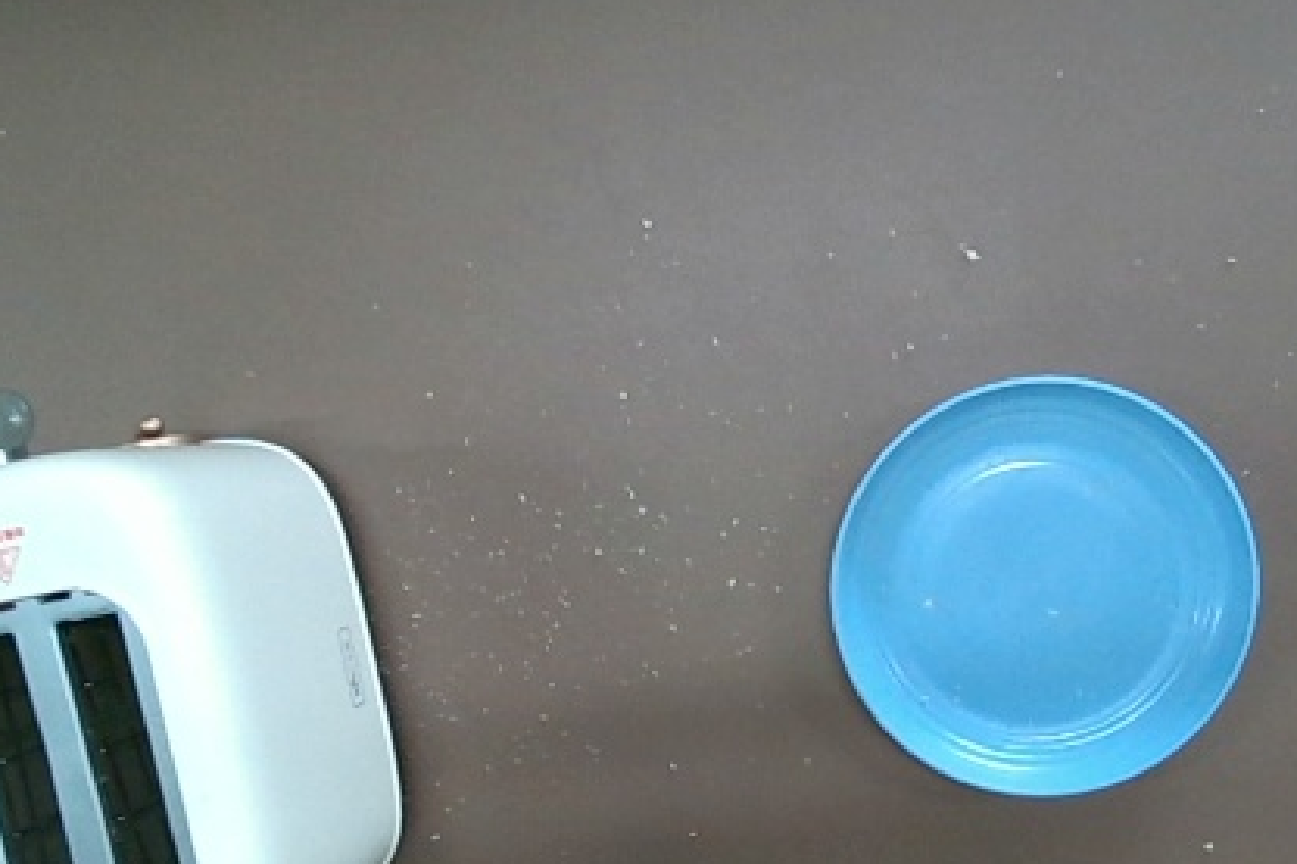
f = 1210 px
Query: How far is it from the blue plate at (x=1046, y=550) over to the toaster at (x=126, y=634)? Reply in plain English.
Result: The Euclidean distance from the blue plate at (x=1046, y=550) to the toaster at (x=126, y=634) measures 396 millimeters.
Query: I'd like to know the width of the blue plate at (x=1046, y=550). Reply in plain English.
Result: In reality, the blue plate at (x=1046, y=550) is 197 millimeters wide.
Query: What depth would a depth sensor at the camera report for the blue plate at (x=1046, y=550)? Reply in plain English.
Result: The blue plate at (x=1046, y=550) is at a depth of 578 millimeters.
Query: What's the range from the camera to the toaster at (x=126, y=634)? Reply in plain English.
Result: The camera's distance to the toaster at (x=126, y=634) comes out to 440 millimeters.
